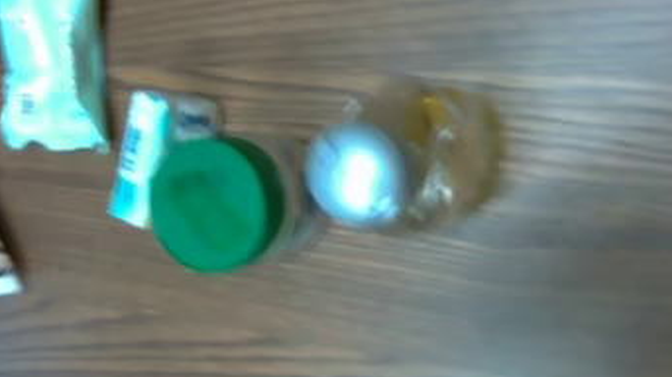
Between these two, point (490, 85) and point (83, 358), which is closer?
point (490, 85)

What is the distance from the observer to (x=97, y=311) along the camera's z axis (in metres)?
0.448

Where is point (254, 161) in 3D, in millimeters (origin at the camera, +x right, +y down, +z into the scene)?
(-38, -12, 303)

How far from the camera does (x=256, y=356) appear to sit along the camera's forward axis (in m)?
0.402

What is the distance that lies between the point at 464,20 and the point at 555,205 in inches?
4.27

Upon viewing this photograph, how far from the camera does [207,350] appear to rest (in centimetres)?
41.6

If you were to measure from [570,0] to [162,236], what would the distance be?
9.26 inches

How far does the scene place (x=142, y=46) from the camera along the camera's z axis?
1.368 ft

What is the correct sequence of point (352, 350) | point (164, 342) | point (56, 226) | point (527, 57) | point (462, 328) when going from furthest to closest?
point (56, 226) > point (164, 342) > point (352, 350) > point (462, 328) > point (527, 57)

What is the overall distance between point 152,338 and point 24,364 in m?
0.122

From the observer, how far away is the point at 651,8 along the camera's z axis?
0.304 meters

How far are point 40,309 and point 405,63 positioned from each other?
319 millimetres

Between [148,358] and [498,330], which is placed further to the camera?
[148,358]

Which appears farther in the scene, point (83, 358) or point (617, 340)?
point (83, 358)

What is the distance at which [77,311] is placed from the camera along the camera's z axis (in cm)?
45.5

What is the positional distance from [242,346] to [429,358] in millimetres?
122

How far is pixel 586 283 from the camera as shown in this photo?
32.3 cm

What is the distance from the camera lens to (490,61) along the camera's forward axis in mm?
335

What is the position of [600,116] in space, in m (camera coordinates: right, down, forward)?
(0.133, -0.036, 0.316)

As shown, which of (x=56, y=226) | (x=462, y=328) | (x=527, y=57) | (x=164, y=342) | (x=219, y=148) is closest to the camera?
(x=219, y=148)

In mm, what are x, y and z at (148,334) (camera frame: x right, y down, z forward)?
(-126, 99, 433)

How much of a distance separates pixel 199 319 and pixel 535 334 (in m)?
0.212

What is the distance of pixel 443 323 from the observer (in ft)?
1.163
